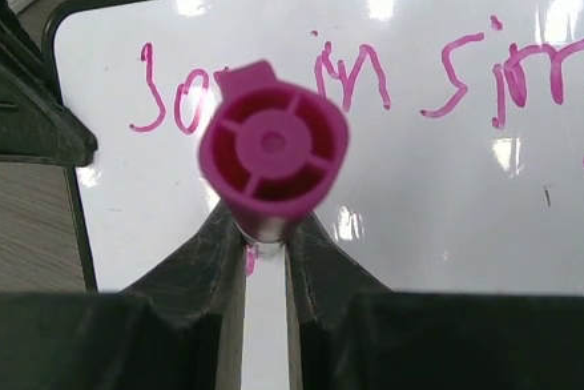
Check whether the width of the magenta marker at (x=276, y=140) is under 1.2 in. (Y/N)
Y
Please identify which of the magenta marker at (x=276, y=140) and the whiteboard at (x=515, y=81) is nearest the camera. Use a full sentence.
Out of the magenta marker at (x=276, y=140) and the whiteboard at (x=515, y=81), closest to the camera is the magenta marker.
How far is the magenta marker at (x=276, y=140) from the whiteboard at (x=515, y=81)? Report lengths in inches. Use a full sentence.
The magenta marker at (x=276, y=140) and the whiteboard at (x=515, y=81) are 5 in apart.
